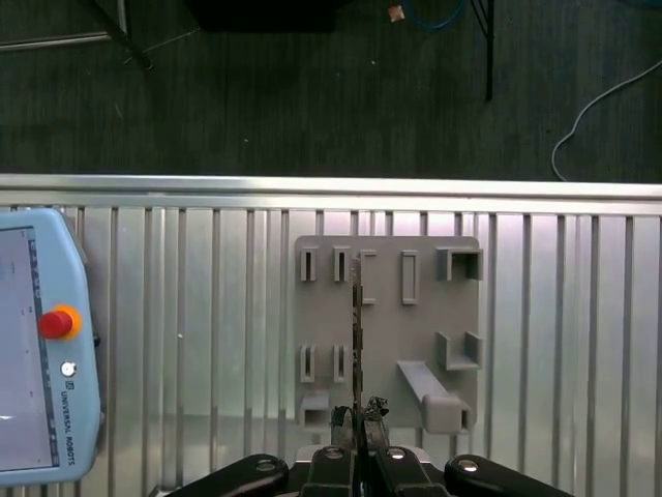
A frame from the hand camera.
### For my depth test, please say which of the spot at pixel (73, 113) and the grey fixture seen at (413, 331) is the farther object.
The spot at pixel (73, 113).

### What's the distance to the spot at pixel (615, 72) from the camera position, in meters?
1.294 meters.

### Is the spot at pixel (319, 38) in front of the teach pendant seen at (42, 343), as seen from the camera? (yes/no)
No.

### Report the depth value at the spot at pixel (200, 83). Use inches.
50.5 inches.

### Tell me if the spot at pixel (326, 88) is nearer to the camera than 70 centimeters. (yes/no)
No.

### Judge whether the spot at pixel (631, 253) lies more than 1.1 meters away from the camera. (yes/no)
No.

